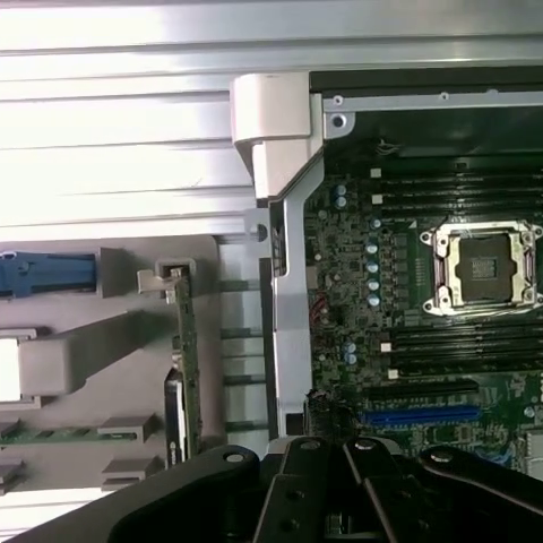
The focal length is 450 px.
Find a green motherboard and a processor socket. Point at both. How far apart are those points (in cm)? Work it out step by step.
Green motherboard: at (533, 385), depth ≈ 36.5 cm
Processor socket: at (483, 259), depth ≈ 35.7 cm
Offset across the image ≈ 11.3 cm
Depth offset = 36.5 − 35.7 = 0.8 cm
Total distance = √(offset across the image² + depth offset²) = √(11.3² + 0.8²) = 11.3 cm
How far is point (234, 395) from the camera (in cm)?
37.6
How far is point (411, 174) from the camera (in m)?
0.352
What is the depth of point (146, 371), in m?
0.369
